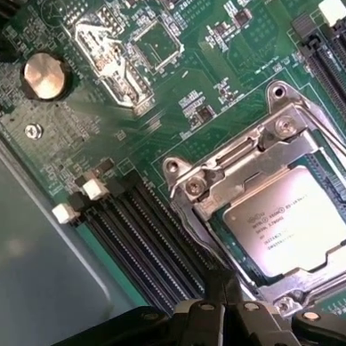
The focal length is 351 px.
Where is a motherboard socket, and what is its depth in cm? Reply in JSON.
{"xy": [302, 215], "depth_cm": 14.7}
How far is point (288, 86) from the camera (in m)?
0.141
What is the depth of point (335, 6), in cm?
11.5
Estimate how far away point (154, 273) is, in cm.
17.3
